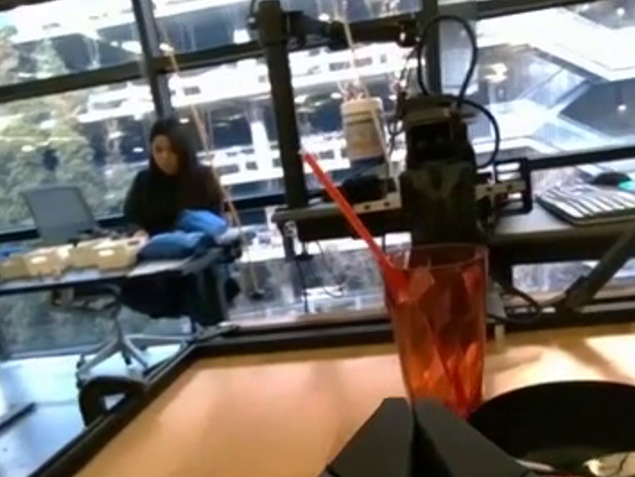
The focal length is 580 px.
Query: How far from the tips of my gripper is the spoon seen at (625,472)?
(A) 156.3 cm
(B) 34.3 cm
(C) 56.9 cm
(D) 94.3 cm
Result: B
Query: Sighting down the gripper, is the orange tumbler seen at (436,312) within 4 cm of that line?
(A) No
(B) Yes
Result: A
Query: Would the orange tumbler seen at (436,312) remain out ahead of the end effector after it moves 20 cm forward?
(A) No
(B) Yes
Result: B
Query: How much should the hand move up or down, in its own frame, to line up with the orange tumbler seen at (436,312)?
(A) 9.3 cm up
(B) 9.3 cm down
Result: B
